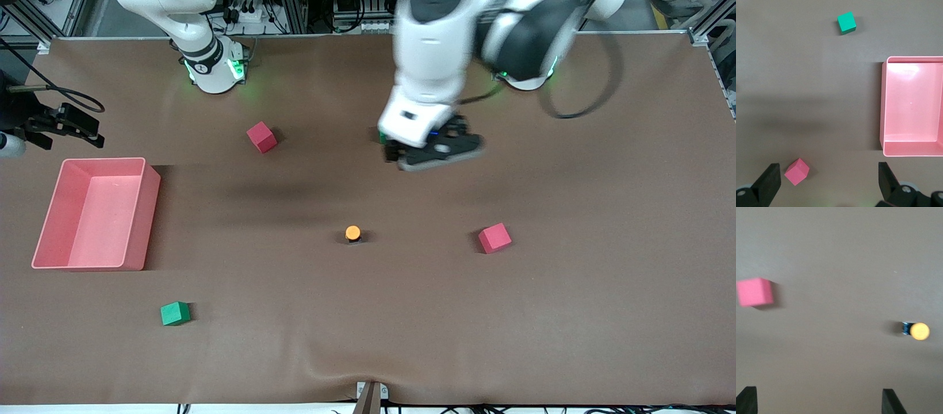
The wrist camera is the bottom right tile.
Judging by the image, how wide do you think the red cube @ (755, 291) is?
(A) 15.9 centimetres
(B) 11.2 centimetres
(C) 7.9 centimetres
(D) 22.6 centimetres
(C)
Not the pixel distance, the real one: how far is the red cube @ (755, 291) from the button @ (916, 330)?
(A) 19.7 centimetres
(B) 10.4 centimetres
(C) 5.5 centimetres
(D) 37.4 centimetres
(D)
